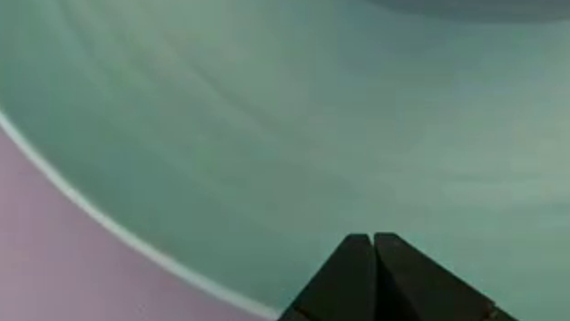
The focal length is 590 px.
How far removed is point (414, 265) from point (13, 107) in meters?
0.08

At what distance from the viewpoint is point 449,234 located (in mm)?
131

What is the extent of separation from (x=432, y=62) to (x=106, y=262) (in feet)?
0.30

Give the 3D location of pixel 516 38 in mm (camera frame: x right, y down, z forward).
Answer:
(54, -28, 133)

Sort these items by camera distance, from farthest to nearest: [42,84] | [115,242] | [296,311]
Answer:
1. [115,242]
2. [42,84]
3. [296,311]

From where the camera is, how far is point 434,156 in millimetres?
136

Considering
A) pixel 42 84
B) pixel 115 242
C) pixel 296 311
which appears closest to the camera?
pixel 296 311

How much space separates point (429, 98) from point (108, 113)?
7.3cm

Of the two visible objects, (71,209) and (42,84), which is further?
(71,209)

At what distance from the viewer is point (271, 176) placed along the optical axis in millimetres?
136

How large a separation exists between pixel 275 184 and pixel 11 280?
6.9cm

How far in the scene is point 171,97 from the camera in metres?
0.14

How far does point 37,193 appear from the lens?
0.15 m

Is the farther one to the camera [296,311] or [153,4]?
[153,4]

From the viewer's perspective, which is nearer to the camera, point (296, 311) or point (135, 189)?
point (296, 311)

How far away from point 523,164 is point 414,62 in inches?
1.36

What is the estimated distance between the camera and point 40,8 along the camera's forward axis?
0.423 feet

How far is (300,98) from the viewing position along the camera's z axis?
13.9 centimetres

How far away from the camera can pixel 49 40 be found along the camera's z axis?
0.420 ft

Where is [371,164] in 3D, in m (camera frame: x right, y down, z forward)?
(0.020, 0.001, 0.136)

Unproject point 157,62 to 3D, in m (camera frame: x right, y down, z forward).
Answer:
(-0.030, -0.023, 0.138)

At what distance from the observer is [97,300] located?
14.3 cm

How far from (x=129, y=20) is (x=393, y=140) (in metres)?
0.07
